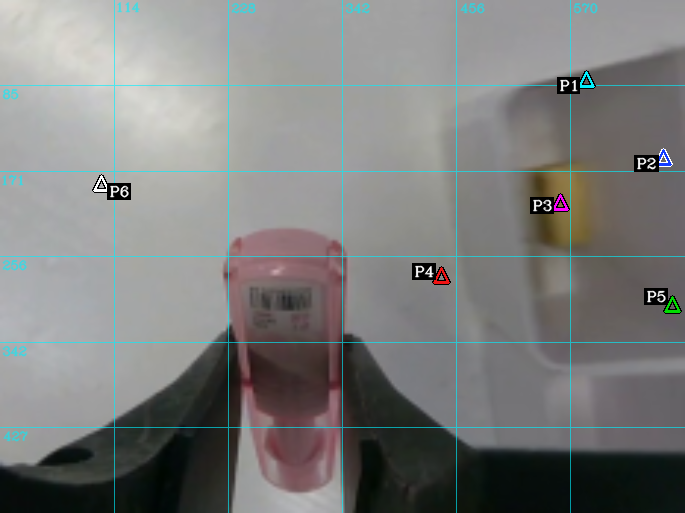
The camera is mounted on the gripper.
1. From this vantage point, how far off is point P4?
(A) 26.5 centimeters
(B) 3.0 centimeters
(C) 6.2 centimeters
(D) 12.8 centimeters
(A)
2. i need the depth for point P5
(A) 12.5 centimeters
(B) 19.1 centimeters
(B)
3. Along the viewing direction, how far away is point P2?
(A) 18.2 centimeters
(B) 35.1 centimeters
(A)
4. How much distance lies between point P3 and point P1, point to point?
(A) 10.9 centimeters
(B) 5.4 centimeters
(B)
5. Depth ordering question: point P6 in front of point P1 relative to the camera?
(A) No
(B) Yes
(A)
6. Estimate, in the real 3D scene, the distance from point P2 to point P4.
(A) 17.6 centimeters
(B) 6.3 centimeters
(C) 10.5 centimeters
(C)
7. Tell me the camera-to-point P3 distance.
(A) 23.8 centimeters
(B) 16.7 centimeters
(A)
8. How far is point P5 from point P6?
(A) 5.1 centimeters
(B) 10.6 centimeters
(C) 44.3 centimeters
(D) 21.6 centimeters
(D)
